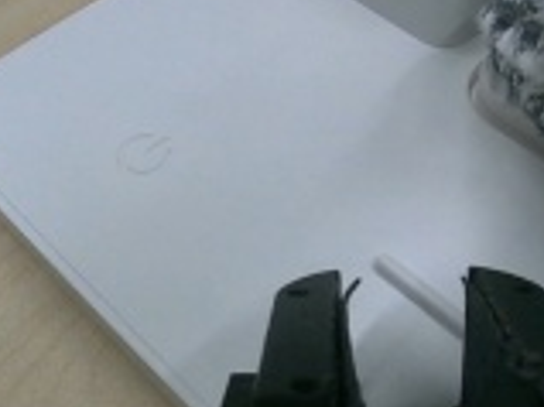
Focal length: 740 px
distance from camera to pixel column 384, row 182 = 134 mm
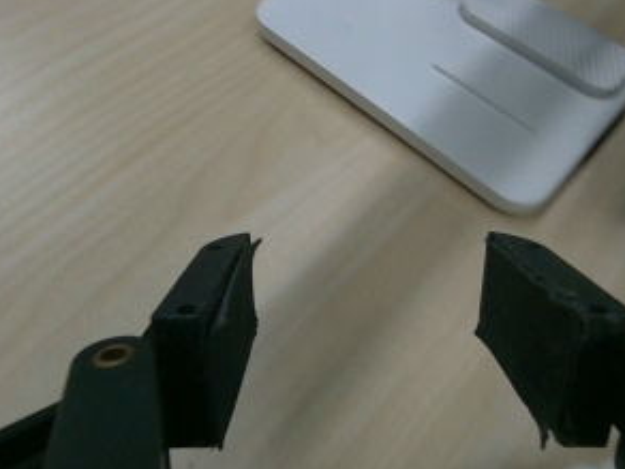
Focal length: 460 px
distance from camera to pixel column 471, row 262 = 181 mm
